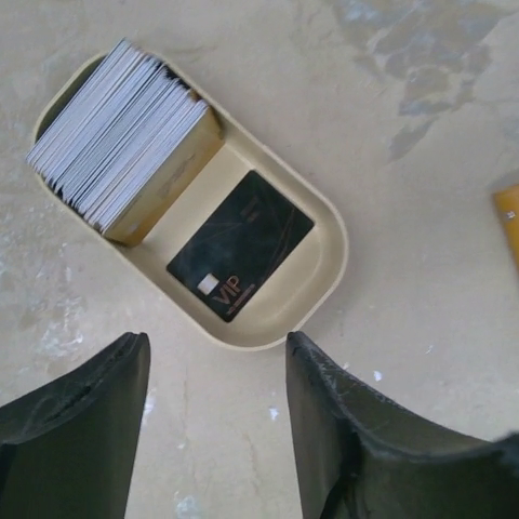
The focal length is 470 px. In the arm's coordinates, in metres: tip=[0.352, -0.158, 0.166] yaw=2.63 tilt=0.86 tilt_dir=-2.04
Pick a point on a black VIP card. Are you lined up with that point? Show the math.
Black VIP card: at (254, 229)
Spot straight below the gripper: (238, 309)
Offset right in the picture: about 0.010 m
Offset up in the picture: about 0.052 m
Picture right, in the arm's axes = (cos(yaw), sin(yaw)) = (cos(2.63), sin(2.63)) = (-0.872, 0.490)
Picture up, in the arm's axes = (-sin(yaw), cos(yaw)) = (-0.490, -0.872)
Move = offset right * picture right + offset up * picture up = 0.010 * (-0.872, 0.490) + 0.052 * (-0.490, -0.872) = (-0.034, -0.040) m
Target = tip + move = (0.352, -0.158) + (-0.034, -0.040) = (0.318, -0.198) m
Length of the move = sqrt((-0.034)^2 + (-0.040)^2) = 0.052 m
Lined up (within 0.02 m)? 0.052 >= 0.02, so no
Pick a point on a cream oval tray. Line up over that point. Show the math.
Cream oval tray: at (298, 287)
Spot straight below the gripper: (238, 309)
Offset right in the picture: about 0.039 m
Offset up in the picture: about 0.015 m
Picture right, in the arm's axes = (cos(yaw), sin(yaw)) = (cos(2.63), sin(2.63)) = (-0.872, 0.490)
Picture up, in the arm's axes = (-sin(yaw), cos(yaw)) = (-0.490, -0.872)
Move = offset right * picture right + offset up * picture up = 0.039 * (-0.872, 0.490) + 0.015 * (-0.490, -0.872) = (-0.041, 0.006) m
Target = tip + move = (0.352, -0.158) + (-0.041, 0.006) = (0.311, -0.152) m
Length of the move = sqrt((-0.041)^2 + 0.006^2) = 0.041 m
Already lined up (within 0.02 m)? 0.041 >= 0.02, so no
